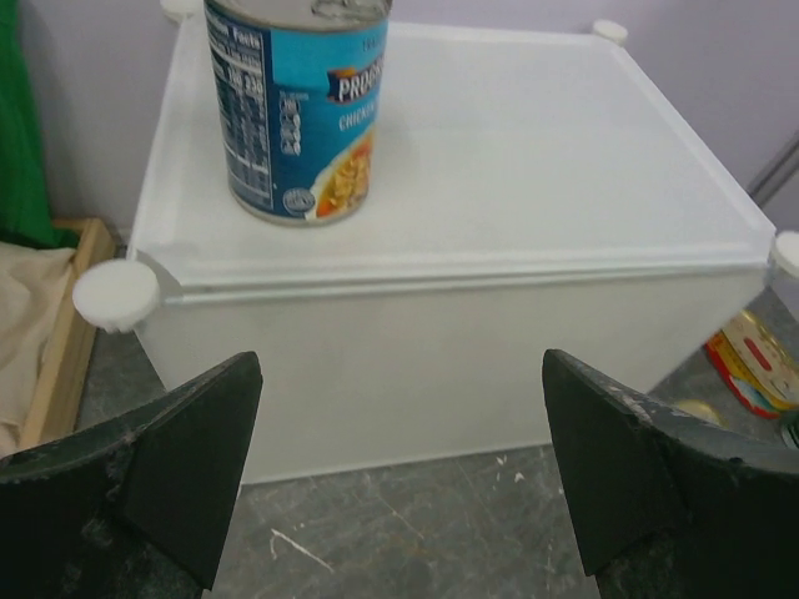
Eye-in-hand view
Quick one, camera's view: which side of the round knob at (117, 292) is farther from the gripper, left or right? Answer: Left.
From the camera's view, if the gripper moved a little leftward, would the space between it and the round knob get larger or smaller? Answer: Smaller.
